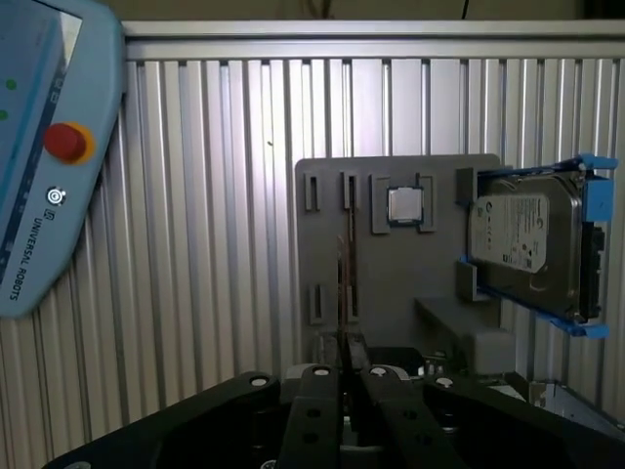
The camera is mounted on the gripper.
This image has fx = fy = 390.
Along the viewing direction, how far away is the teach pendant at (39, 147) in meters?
0.340
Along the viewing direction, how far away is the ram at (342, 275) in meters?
0.384
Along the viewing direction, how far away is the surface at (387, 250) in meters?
0.388
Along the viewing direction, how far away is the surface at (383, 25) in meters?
0.370
